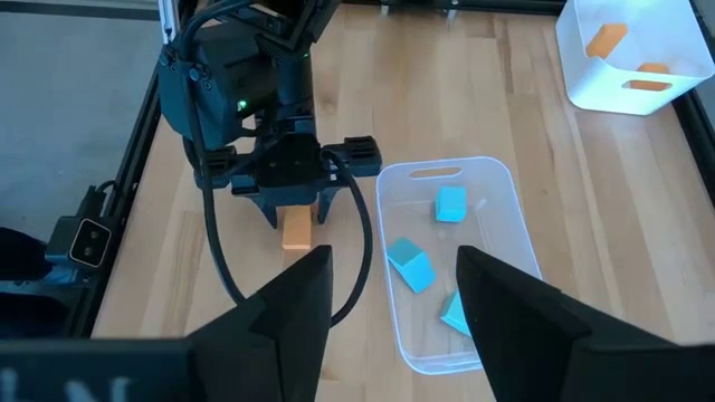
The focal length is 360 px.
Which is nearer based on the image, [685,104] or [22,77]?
[685,104]

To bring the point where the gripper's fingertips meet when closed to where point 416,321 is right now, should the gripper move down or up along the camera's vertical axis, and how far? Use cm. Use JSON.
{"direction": "down", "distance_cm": 11.4}

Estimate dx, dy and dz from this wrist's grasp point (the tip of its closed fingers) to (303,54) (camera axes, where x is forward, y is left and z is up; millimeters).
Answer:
(143, 47, 119)

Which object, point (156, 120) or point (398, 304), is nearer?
point (398, 304)

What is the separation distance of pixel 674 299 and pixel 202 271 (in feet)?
1.74

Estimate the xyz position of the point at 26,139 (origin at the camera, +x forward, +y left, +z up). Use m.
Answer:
(1.432, 1.323, 0.236)

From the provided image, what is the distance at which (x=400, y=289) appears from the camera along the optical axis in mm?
400

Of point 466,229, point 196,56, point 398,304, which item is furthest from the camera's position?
point 466,229

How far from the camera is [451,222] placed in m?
0.43

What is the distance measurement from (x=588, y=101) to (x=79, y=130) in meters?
1.74

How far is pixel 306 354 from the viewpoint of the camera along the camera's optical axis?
7.3cm

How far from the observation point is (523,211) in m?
0.44

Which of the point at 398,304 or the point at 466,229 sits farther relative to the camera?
the point at 466,229

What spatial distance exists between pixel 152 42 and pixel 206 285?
1.69 metres

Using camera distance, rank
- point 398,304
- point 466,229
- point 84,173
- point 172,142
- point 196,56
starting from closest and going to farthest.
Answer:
point 196,56, point 398,304, point 466,229, point 172,142, point 84,173

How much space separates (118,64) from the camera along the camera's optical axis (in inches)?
62.94

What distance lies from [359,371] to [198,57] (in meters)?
0.32

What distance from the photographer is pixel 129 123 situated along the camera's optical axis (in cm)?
146.5

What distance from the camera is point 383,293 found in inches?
15.64

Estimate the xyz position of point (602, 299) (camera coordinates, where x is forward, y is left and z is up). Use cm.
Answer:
(40.1, -27.8, -11.4)

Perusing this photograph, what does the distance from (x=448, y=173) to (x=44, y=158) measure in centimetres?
165.4

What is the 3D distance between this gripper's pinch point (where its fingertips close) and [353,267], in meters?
0.30

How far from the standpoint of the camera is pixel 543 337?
6.1 cm

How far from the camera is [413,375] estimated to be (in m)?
0.36

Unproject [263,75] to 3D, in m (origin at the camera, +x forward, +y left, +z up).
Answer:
(0.253, 0.065, 0.086)

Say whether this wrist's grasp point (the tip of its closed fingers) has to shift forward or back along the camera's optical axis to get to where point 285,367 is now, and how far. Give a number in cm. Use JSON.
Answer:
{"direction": "back", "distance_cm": 5.0}

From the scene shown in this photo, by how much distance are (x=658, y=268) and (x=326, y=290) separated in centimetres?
49.1
